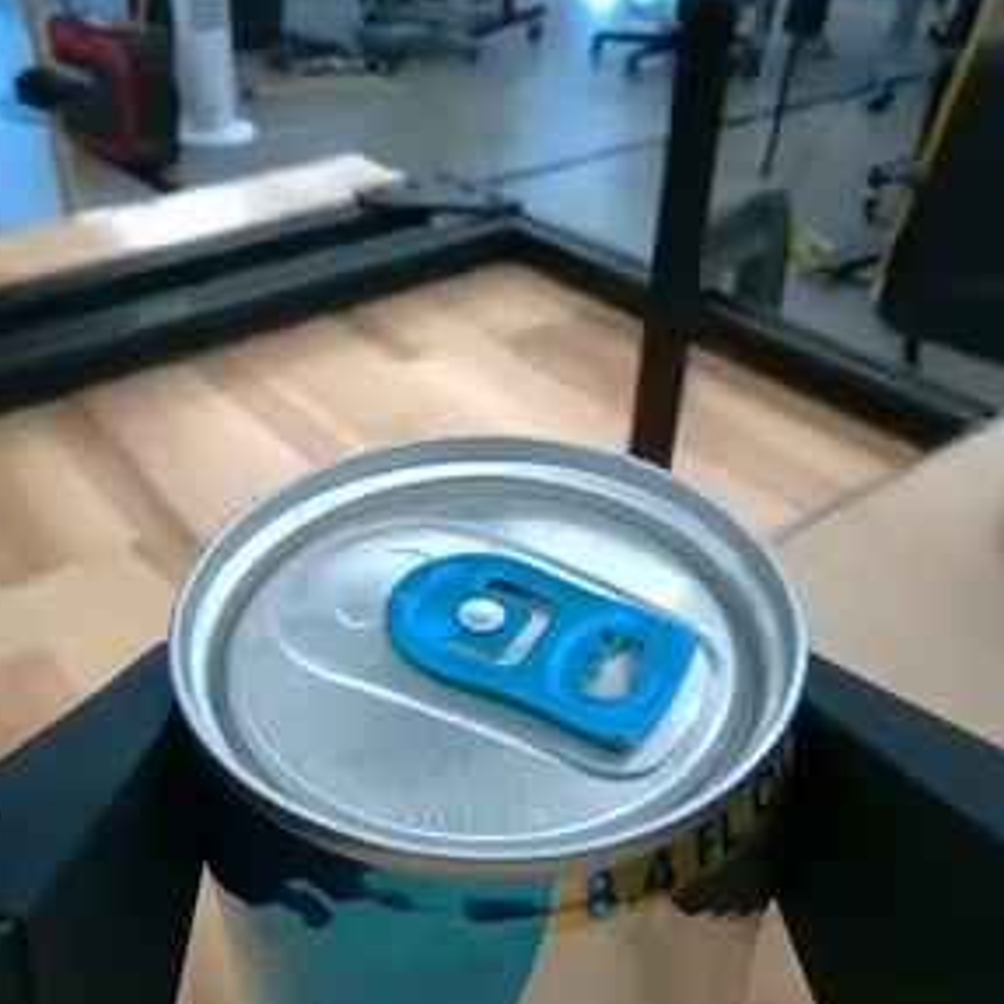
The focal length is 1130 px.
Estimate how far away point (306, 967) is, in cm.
8.9
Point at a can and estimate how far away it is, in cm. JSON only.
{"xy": [488, 645], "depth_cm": 9.4}
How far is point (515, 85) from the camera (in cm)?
415.9
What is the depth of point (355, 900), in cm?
8.2
